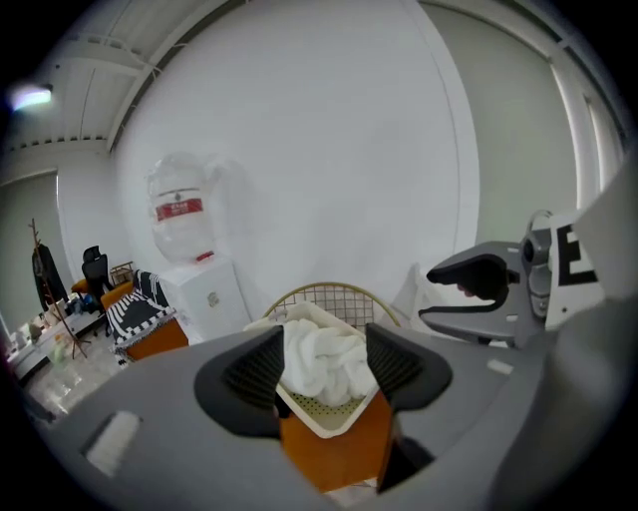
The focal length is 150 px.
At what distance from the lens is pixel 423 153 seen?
37.9 centimetres

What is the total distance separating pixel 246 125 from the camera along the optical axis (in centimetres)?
47.2

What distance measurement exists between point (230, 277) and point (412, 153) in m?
0.895

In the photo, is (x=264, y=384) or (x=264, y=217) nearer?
(x=264, y=384)

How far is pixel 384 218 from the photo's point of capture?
475 millimetres

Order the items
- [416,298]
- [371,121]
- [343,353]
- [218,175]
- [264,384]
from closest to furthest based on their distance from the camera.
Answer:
1. [264,384]
2. [343,353]
3. [371,121]
4. [416,298]
5. [218,175]

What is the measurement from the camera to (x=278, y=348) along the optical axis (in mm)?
82

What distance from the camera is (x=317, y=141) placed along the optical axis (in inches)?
17.53

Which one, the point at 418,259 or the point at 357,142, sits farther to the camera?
the point at 418,259

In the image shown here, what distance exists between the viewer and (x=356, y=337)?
1.192ft

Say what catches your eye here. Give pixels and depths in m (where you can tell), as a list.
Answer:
- basket (329,422)
- towels (329,377): 0.256 m

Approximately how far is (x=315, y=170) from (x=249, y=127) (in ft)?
1.172

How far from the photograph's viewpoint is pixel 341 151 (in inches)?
17.33

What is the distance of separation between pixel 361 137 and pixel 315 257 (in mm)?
457

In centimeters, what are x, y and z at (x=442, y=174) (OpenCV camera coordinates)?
(39.8, -26.0, 38.3)

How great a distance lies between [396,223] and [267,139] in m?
0.567

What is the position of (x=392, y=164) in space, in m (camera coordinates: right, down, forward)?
(0.227, -0.285, 0.417)

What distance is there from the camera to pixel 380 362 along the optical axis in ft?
0.231
